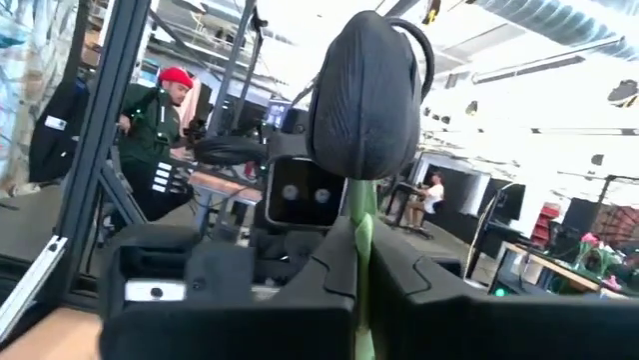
Operator: From the camera's point of view, which is nearer: the dark-headed flower at 364,95 or the spot at 591,28?
Robot: dark-headed flower at 364,95
Operator: does the spot at 524,226 sit closer to the lens than the spot at 535,255 does
(yes/no)
Robot: No
Operator: Can you tell how far the spot at 588,256 is from the camera, in m? Just the number.
Robot: 3.03
Operator: What's the as-the-crow-flies distance from the spot at 591,28 to the dark-headed flower at 364,95, in m? Just the number.
Robot: 3.87
Operator: How distant is the spot at 278,207 from the spot at 535,255, in m? Just the number.
Robot: 3.90
Operator: How much farther away does the spot at 278,207 sit than the spot at 351,138, in m? Just the number.
Robot: 0.13
Operator: How far from the spot at 524,226 is the spot at 225,16, in m? Just the number.
Robot: 4.93
